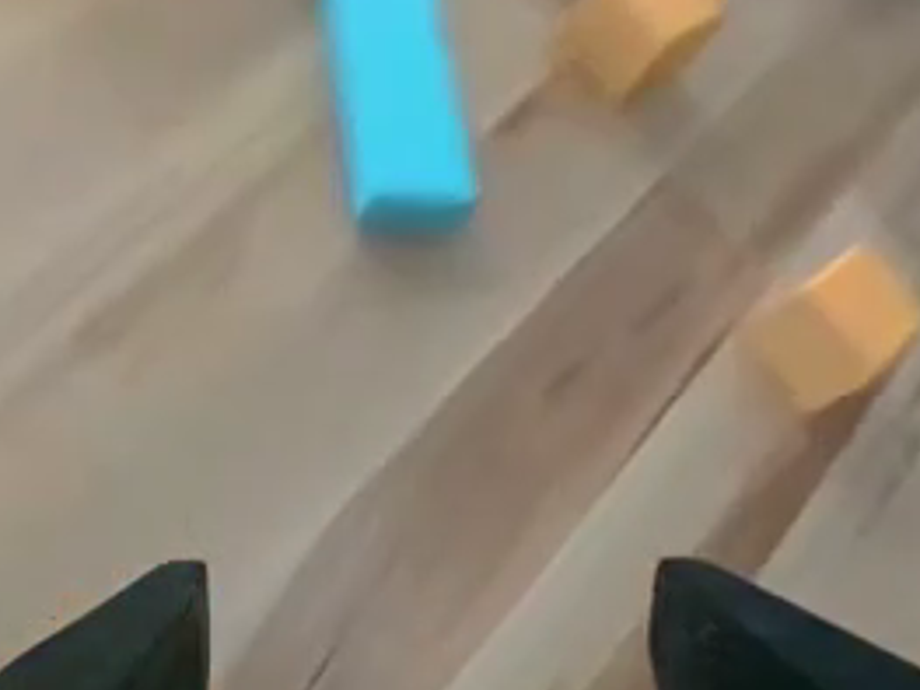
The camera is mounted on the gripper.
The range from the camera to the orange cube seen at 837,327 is 28.8 centimetres.
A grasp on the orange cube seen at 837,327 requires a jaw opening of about 4.0 centimetres.
